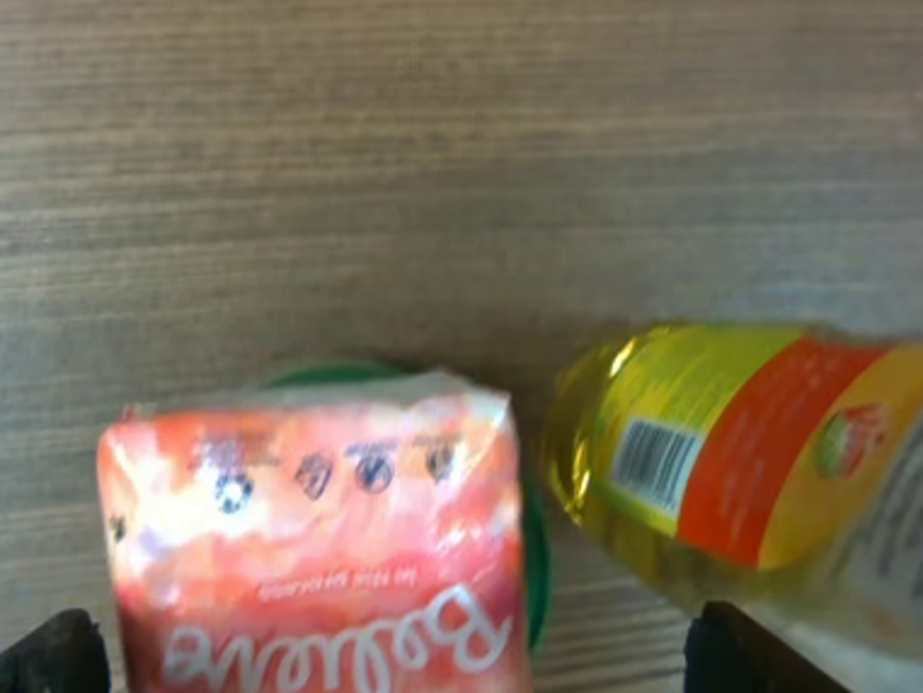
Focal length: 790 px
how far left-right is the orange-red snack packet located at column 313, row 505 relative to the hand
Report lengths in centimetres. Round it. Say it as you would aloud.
left: one centimetre

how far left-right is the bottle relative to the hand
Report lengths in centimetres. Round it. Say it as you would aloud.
right: six centimetres

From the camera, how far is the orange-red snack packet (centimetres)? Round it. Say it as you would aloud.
nine centimetres

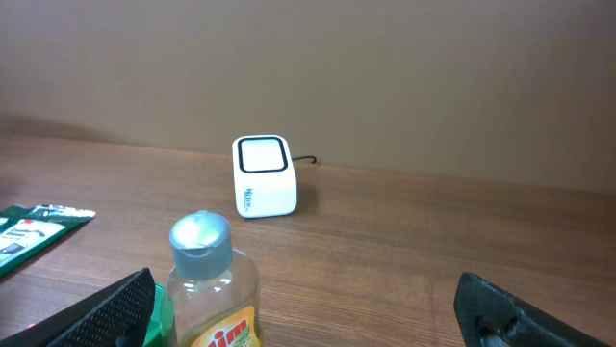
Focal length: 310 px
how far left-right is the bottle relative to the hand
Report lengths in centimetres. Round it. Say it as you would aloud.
left: five centimetres

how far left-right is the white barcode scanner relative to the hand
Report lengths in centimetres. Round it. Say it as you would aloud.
left: six centimetres

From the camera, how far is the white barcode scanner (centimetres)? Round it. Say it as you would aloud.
forty-six centimetres

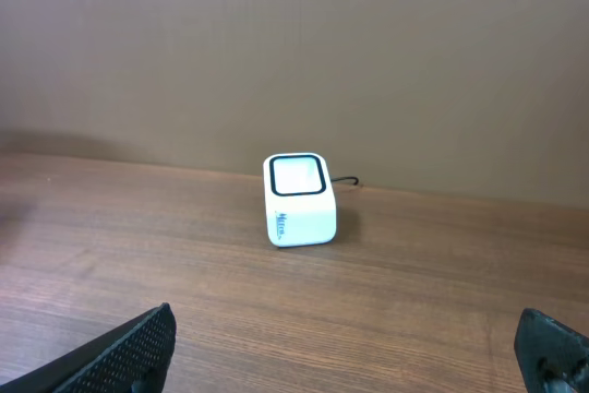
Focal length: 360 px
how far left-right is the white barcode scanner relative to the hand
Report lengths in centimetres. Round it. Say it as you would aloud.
left: six centimetres

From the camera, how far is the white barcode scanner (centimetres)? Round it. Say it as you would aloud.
forty-six centimetres

